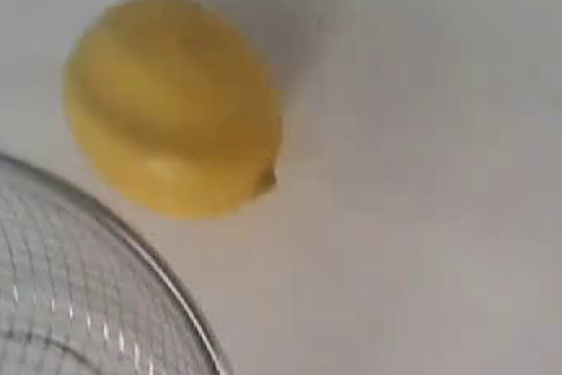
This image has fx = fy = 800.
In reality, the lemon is 2.5 in wide.
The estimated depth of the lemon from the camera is 8.1 in.
